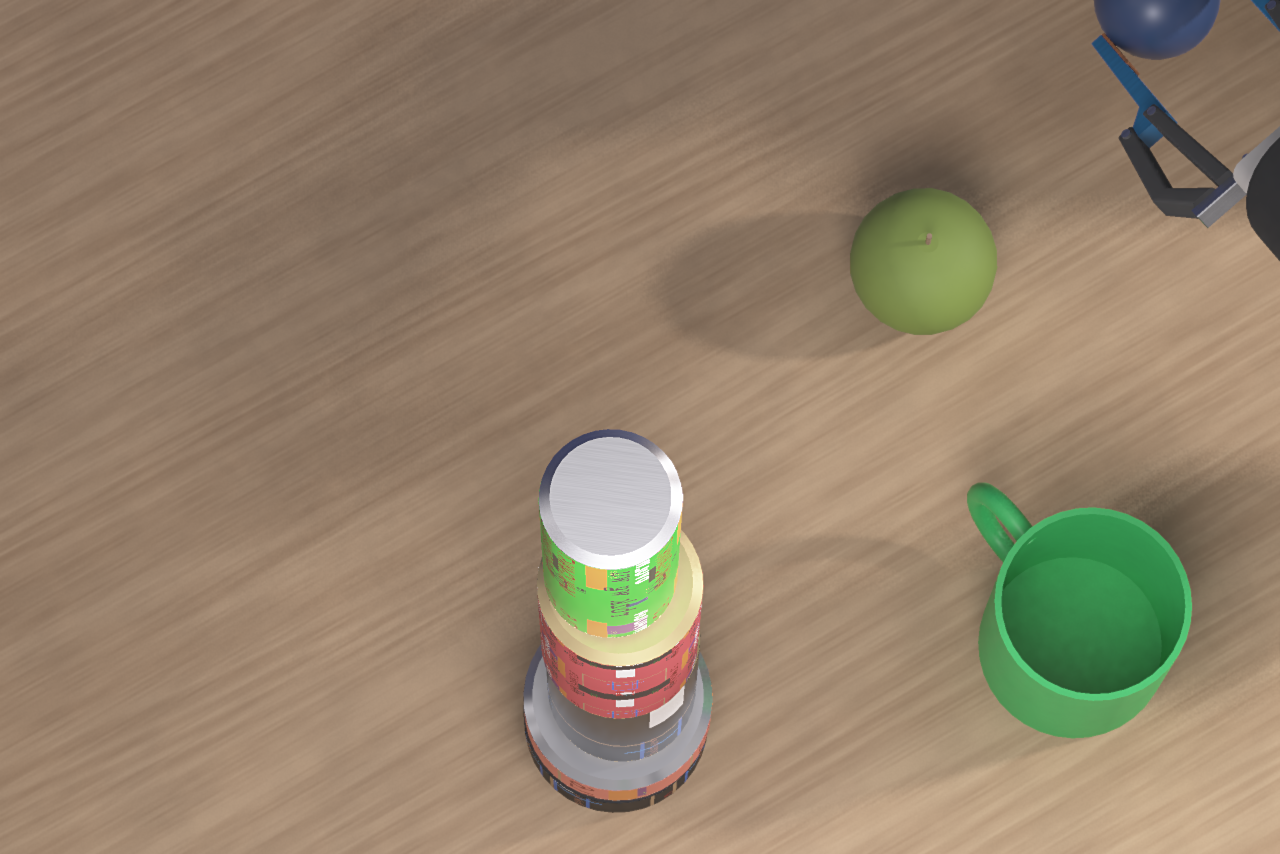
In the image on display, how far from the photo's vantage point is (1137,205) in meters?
2.154

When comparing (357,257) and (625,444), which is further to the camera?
(357,257)

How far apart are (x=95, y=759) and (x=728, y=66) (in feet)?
1.471

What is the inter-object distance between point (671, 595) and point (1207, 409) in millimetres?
448

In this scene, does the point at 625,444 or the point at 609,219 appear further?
the point at 609,219

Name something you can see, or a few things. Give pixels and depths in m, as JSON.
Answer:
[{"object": "mug", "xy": [1078, 615], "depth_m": 2.100}]

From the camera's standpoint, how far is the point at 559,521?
1.654m

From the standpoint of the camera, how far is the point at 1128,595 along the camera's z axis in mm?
2103

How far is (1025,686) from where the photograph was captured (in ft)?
6.641

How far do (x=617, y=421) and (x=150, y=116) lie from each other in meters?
0.270

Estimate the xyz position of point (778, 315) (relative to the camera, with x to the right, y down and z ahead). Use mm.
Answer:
(66, -53, 2139)

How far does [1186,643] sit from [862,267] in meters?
0.232

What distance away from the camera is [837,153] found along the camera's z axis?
215.9 cm

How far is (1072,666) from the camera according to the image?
6.870ft

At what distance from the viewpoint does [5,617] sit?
210.1cm

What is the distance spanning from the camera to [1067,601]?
210.2 centimetres

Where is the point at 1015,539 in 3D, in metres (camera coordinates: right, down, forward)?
(0.170, 0.051, 2.035)
